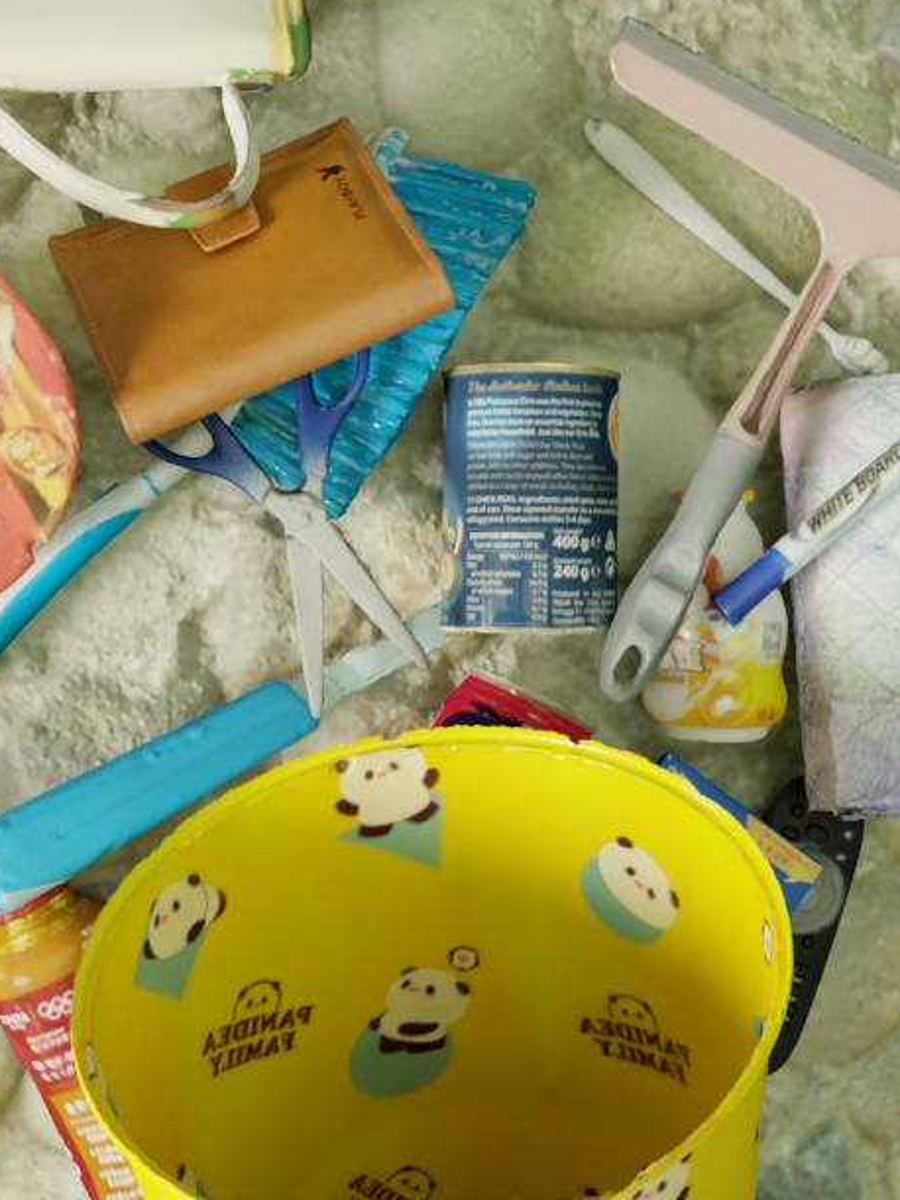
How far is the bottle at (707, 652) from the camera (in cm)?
78.5
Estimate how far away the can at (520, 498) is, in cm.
75.2
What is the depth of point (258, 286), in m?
0.67
